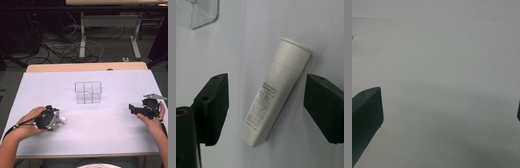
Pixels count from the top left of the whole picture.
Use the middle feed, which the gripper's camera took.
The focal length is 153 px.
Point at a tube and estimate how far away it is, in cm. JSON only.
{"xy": [275, 90], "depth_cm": 11.6}
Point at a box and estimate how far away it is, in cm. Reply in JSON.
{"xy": [184, 14], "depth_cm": 17.5}
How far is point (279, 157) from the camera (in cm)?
13.2
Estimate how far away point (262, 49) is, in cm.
14.9
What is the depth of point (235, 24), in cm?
17.2
